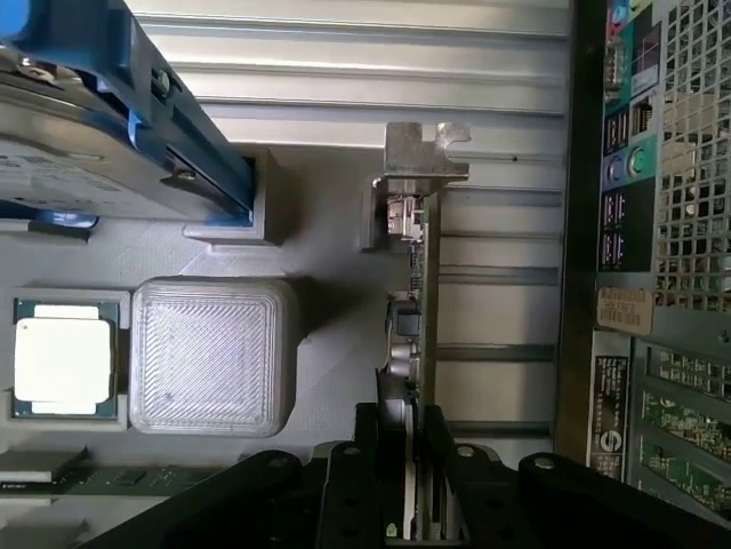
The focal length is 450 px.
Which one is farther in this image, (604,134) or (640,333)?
(604,134)

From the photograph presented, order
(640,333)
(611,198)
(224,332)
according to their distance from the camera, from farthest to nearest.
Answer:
(611,198) → (640,333) → (224,332)

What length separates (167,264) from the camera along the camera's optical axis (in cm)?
21.6

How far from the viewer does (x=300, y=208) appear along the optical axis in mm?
218

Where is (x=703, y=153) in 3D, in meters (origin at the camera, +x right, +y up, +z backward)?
(0.113, 0.042, -0.149)

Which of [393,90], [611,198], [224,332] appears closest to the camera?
[224,332]

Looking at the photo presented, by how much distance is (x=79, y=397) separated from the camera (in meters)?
0.20

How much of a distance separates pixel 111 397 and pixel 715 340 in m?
0.24

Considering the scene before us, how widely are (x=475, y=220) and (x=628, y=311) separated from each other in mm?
80

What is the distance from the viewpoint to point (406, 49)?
0.739 ft

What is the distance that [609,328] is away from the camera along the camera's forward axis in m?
0.20

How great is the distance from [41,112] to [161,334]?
0.05m

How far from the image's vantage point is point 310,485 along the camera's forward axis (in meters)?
0.10

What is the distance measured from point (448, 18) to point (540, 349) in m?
0.17

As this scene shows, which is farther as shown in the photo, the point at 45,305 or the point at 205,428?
the point at 45,305

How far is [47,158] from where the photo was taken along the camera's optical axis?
11.3 centimetres

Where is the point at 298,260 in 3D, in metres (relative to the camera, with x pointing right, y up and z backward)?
(-0.032, 0.009, -0.217)

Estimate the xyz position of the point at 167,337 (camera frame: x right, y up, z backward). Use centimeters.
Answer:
(-3.4, -1.0, -7.8)

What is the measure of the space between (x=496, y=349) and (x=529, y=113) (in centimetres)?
12.0

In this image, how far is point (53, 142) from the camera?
99 mm

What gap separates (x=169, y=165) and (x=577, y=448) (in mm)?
210

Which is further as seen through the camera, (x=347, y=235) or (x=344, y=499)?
(x=347, y=235)

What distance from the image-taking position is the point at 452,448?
11.0 cm
